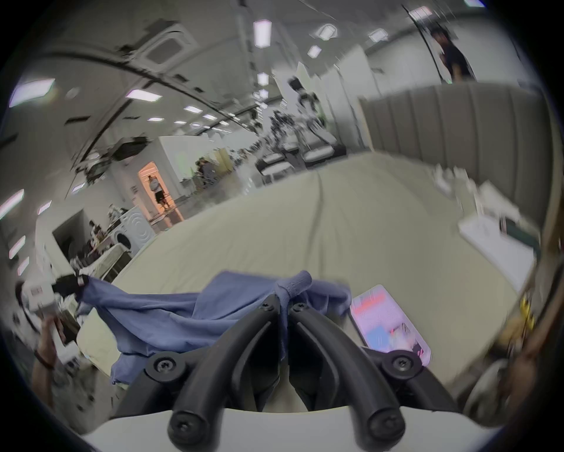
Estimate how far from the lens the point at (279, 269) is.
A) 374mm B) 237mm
A) 374mm
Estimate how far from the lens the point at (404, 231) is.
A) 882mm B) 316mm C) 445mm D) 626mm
B) 316mm
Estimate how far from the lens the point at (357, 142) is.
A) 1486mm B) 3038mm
B) 3038mm
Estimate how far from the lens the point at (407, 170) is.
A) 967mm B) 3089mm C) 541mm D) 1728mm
C) 541mm
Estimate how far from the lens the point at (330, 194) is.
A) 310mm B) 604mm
B) 604mm
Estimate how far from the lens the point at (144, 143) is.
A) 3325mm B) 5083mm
B) 5083mm
